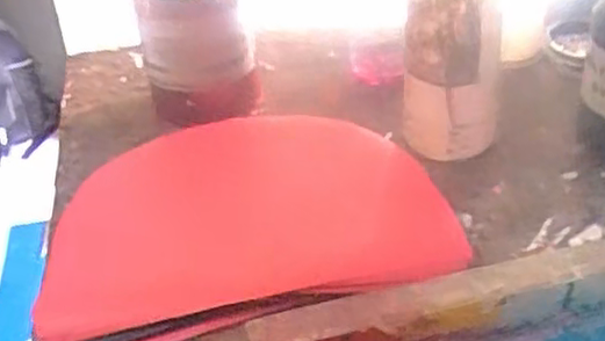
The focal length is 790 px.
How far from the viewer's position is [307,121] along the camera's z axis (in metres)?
0.706

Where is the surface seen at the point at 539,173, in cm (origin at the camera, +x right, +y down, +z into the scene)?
(20.3, 0.2, 66.2)

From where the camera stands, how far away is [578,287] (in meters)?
0.510

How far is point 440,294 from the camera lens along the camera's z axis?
0.500m

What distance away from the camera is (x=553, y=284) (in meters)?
0.504

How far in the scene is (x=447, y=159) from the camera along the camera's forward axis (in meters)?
0.686

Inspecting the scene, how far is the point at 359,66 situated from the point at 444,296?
35.2 centimetres

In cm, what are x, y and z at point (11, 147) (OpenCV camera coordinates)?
(-63.4, -5.0, 177.8)

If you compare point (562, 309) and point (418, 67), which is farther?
point (418, 67)

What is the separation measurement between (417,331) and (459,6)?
0.822 feet

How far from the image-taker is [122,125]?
76.9cm

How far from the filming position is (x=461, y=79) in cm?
63.7

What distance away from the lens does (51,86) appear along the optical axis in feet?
5.642

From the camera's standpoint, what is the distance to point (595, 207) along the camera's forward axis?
2.060ft

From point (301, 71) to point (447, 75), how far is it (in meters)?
0.240

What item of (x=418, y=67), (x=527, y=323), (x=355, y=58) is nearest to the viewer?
(x=527, y=323)

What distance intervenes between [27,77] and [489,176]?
1.309 metres

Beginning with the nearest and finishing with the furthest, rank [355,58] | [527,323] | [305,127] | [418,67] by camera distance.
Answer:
[527,323] < [418,67] < [305,127] < [355,58]

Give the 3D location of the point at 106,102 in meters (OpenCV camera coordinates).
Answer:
(-0.191, -0.067, 0.791)

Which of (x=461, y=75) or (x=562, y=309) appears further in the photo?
(x=461, y=75)

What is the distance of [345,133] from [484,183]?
132mm

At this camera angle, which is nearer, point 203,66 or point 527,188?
point 527,188

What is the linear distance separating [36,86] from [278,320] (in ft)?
4.500
